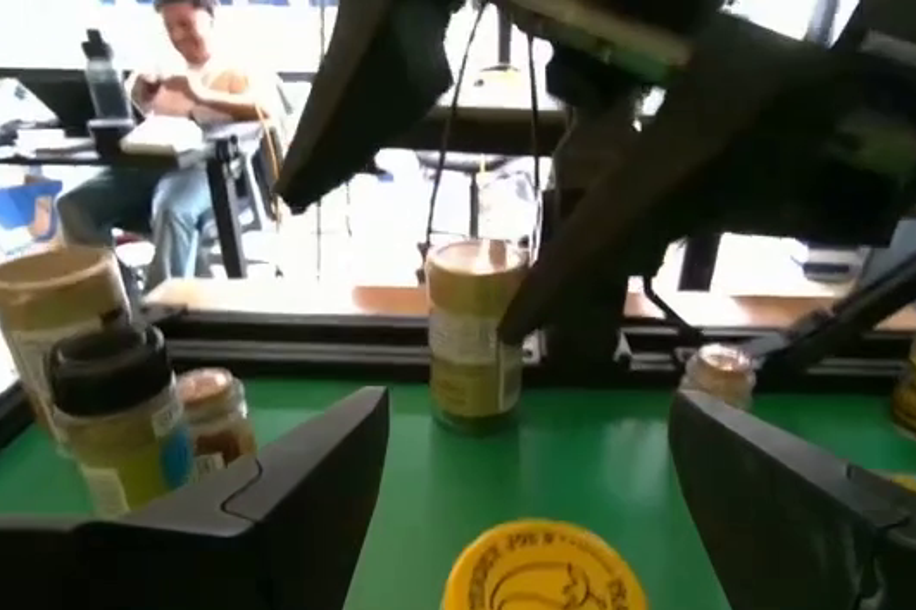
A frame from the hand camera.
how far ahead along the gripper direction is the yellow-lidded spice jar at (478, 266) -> approx. 201 mm
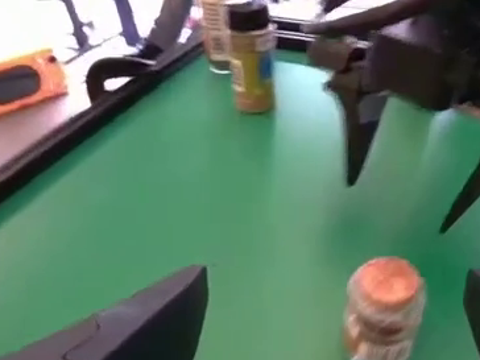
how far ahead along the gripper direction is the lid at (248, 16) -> approx. 328 mm
